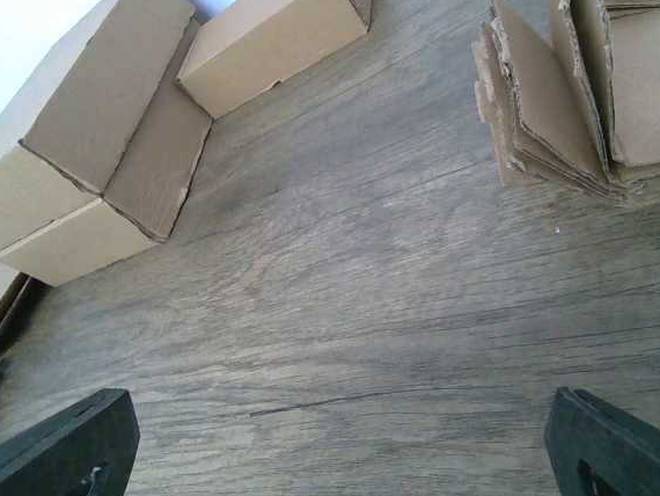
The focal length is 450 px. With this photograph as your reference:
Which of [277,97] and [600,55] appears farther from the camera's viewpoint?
[277,97]

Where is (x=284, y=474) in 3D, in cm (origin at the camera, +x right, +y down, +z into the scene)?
(-2.0, 10.0, 19.8)

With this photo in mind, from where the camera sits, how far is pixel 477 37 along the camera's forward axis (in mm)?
279

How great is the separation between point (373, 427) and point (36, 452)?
0.139m

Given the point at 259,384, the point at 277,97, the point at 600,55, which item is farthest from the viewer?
the point at 277,97

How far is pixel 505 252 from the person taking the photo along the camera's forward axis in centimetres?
19.2

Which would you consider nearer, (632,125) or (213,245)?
(632,125)

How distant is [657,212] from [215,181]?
31.3cm

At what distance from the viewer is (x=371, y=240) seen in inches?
9.53

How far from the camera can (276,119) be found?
380 mm

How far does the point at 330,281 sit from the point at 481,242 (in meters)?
0.082

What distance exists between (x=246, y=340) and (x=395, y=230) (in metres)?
0.105

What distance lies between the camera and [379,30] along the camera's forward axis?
0.357 metres

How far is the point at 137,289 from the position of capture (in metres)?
0.367

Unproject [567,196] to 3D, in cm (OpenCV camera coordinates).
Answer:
(10.0, -2.2, 18.8)

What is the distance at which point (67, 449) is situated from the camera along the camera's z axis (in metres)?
0.076

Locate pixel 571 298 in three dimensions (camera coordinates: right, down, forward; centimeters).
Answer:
(9.0, 1.9, 16.6)

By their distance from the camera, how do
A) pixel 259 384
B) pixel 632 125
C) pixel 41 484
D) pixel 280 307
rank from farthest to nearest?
pixel 280 307, pixel 259 384, pixel 632 125, pixel 41 484

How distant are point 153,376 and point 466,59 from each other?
11.05 inches

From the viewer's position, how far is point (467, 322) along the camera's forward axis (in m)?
0.185

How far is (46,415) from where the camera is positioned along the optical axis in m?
0.346

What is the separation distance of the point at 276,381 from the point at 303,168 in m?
0.151

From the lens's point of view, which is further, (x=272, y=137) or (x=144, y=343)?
(x=272, y=137)
